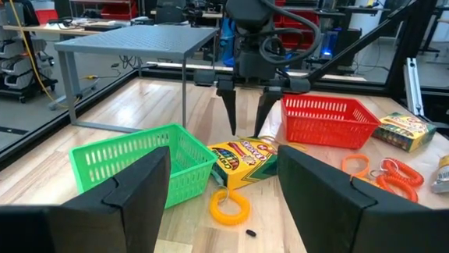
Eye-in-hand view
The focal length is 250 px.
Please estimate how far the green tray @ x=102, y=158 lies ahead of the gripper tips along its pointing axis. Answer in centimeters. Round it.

20 centimeters

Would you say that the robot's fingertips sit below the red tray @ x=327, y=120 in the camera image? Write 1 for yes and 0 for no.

1

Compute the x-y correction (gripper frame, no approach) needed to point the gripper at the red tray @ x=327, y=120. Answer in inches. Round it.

right: 7 inches; down: 4 inches

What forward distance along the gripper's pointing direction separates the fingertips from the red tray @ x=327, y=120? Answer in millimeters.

281 millimeters

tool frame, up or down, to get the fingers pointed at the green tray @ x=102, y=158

down

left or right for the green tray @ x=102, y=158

left

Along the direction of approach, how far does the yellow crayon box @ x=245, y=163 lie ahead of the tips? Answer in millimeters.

206 millimeters

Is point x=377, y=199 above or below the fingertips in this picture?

below

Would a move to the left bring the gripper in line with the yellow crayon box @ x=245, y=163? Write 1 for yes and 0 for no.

0

